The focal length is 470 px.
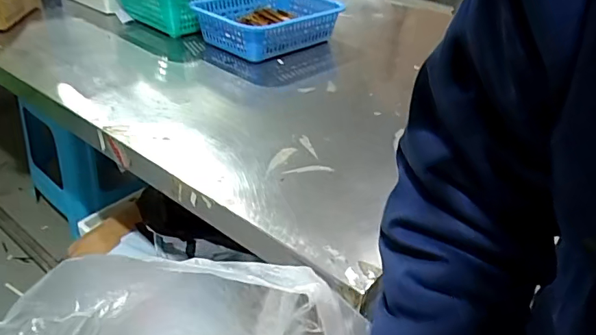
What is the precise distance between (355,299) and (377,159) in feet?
0.779

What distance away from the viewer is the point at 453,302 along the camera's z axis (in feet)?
1.083

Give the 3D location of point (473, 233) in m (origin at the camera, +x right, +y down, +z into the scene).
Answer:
(0.129, 0.049, 0.343)

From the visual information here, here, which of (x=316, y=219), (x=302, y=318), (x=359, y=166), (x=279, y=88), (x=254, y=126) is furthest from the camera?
(x=279, y=88)

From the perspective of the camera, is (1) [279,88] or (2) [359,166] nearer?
(2) [359,166]

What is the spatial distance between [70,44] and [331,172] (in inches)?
22.72

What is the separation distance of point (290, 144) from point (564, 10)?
508 mm

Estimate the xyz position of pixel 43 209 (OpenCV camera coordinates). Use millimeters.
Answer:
(-776, 130, 1474)

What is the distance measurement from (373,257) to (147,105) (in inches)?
17.19

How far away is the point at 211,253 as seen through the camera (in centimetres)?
97.0

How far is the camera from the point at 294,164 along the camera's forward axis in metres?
0.650

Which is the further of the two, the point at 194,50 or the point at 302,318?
the point at 194,50

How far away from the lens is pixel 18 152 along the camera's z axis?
5.375ft

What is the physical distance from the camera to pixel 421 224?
35.6 cm

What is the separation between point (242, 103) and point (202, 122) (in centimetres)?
9.9

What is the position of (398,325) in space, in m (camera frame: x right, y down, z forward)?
(0.075, 0.117, 0.348)

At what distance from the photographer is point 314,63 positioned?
0.933 metres

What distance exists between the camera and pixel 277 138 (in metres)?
0.714

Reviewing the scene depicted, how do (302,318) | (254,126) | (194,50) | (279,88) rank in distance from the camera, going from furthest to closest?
1. (194,50)
2. (279,88)
3. (254,126)
4. (302,318)

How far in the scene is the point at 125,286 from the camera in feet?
1.411

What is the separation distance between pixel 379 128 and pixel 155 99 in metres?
0.358

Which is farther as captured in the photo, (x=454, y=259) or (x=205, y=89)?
(x=205, y=89)

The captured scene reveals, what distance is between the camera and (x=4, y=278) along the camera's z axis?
129.3 cm
